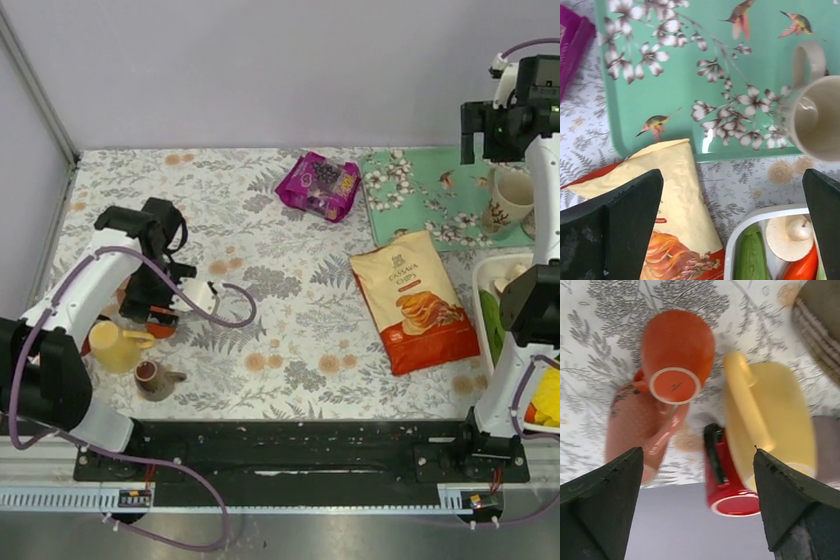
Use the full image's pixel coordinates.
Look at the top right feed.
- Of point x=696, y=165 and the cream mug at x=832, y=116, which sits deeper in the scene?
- The more distant is point x=696, y=165.
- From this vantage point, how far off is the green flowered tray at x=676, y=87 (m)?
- About 0.395 m.
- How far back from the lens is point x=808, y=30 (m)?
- 0.365 m.
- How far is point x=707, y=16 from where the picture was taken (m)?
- About 0.378 m from the camera.
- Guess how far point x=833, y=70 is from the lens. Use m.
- Point x=833, y=70 sits about 0.368 m away.
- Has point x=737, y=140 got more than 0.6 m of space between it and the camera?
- no
